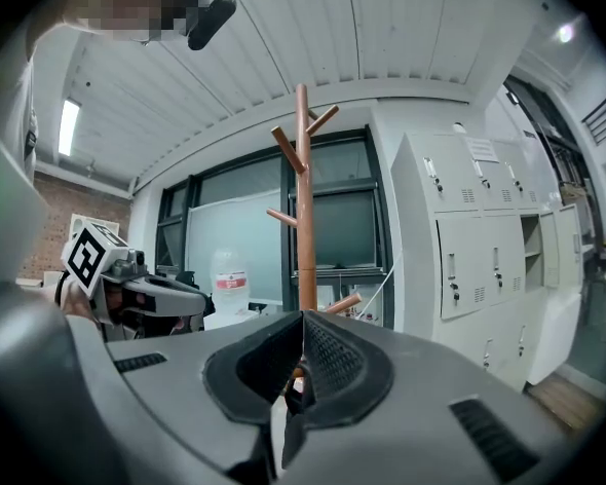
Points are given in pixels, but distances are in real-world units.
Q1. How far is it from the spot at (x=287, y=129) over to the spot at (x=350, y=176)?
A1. Estimated: 87.1 centimetres.

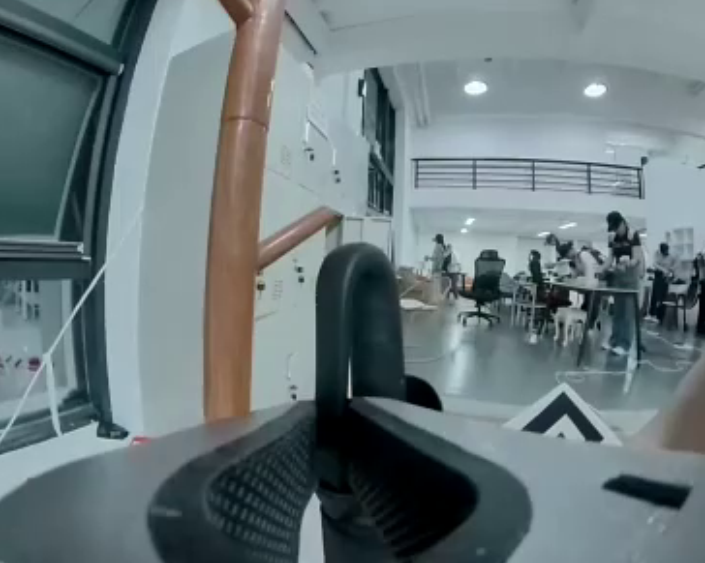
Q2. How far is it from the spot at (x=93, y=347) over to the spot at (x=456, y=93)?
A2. Estimated: 782.3 centimetres.

